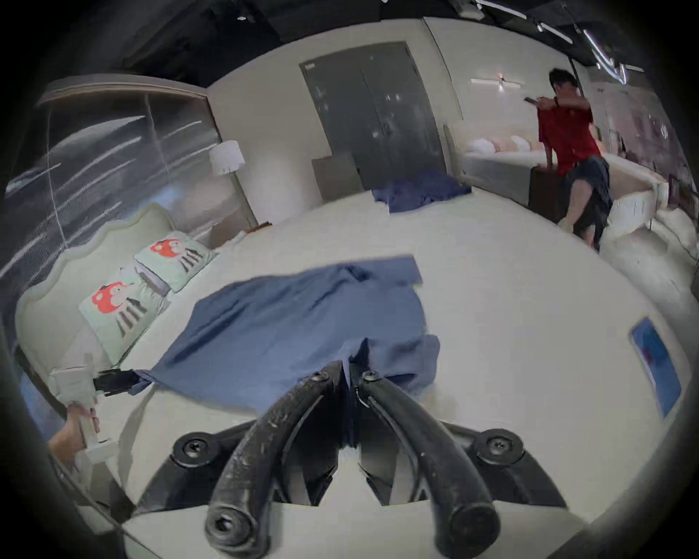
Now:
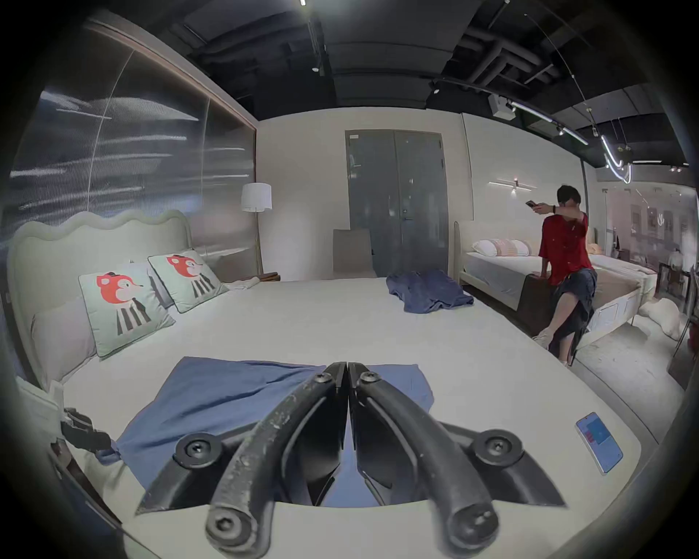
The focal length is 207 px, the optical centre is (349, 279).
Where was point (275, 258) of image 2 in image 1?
[265, 209]
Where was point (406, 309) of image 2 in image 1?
[393, 210]
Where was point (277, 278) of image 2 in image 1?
[267, 225]
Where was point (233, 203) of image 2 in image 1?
[207, 172]
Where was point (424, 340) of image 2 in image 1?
[413, 237]
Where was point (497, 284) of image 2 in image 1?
[502, 182]
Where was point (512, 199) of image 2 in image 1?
[501, 96]
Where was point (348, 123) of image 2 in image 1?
[300, 55]
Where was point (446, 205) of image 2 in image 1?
[430, 110]
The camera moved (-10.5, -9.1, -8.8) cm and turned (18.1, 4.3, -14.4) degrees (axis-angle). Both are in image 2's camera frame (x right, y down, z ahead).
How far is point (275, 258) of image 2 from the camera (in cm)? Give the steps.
In image 1: (265, 209)
Lens distortion: too large to triangulate
Estimated depth ~ 291.3 cm
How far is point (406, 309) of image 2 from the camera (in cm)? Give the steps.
In image 1: (393, 210)
Lens distortion: small
With the camera's turn undone = (393, 210) rotated by (-18.1, -4.3, 14.4) degrees = (382, 288)
Disparity in x = 382 - 406 = -24 px
Pixels from centre = 382 - 349 = 33 px
Depth = (focal length * move right - pixels from centre * move ahead) / disparity = (207 * (-10.5) - 33 * (-8.8)) / (-24) = (-2173.5 - (-290.4)) / (-24) = -1883.1 / (-24) = 78.5 cm
